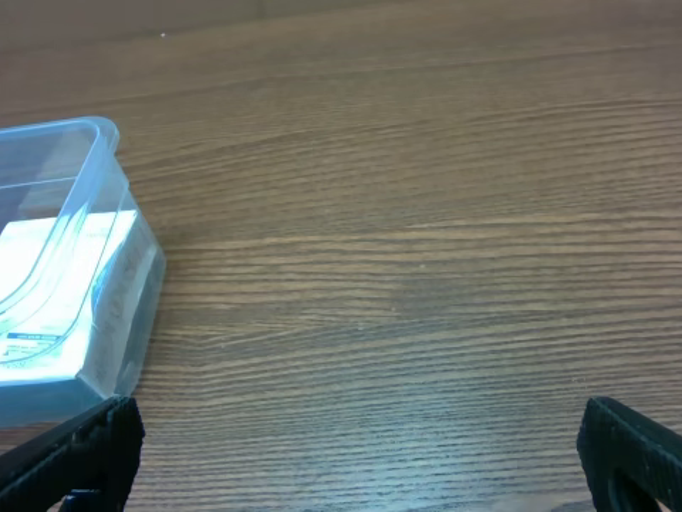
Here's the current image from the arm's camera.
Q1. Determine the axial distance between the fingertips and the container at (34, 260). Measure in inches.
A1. roughly 6.1 inches

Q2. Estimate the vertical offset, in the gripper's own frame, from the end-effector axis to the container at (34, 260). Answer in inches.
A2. 1.4 inches down

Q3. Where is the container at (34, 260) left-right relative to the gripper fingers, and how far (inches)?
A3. 7.0 inches to the left

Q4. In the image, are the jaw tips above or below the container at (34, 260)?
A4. below

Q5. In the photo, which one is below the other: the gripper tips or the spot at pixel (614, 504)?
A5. the spot at pixel (614, 504)

